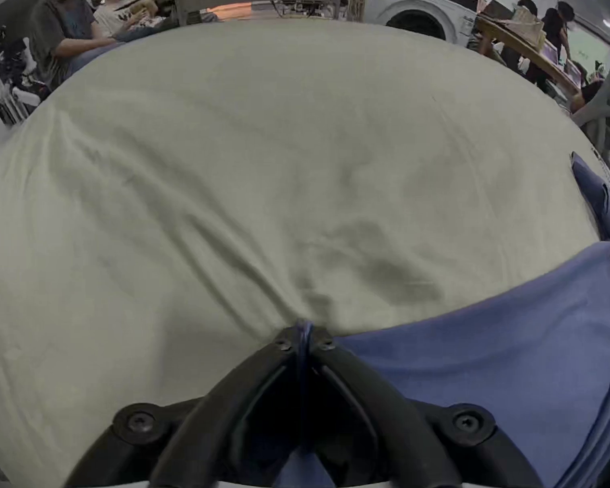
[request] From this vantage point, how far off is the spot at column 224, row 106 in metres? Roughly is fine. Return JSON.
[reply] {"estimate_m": 0.17}
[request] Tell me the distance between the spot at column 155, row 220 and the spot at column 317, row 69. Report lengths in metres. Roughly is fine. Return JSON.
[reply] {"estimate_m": 0.24}
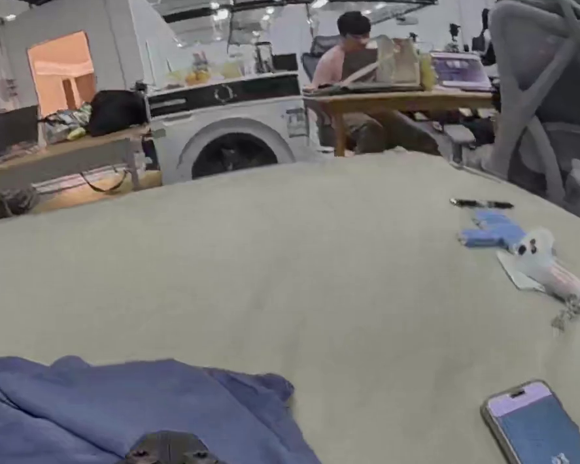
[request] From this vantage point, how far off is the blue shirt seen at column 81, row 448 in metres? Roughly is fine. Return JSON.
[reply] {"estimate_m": 0.21}
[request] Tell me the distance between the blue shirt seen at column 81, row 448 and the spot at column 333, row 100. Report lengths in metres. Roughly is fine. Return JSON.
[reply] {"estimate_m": 1.33}
